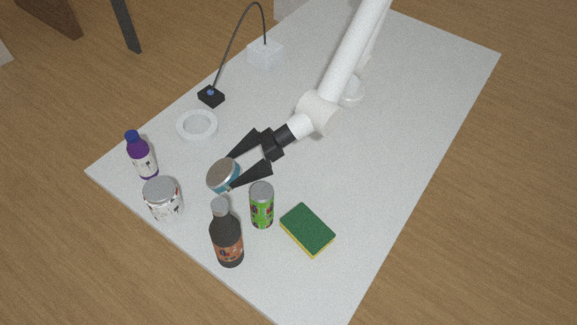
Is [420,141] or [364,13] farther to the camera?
[420,141]

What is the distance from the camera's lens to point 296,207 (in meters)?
0.83

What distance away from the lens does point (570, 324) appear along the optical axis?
1.52 meters

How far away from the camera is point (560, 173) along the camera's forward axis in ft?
6.52

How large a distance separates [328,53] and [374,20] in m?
0.46

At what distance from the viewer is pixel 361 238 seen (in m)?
0.83

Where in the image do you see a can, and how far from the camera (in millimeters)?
(261, 204), 728 millimeters

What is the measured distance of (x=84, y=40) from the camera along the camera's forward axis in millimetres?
2468

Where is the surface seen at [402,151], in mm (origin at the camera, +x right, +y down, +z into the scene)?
(316, -31, 985)

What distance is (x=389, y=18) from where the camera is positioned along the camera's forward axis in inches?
53.73

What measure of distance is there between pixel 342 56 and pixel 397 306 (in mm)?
1197

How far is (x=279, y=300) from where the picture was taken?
0.74 meters

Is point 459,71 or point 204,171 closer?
point 204,171

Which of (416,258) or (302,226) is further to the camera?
(416,258)

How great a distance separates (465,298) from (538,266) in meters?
0.42

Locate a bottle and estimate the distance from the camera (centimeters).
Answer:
(225,234), 64.8 centimeters

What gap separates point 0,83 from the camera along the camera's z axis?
86.08 inches

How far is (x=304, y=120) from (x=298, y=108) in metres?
0.03

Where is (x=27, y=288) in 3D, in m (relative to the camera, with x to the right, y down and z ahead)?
(-1.101, 0.531, 1.496)
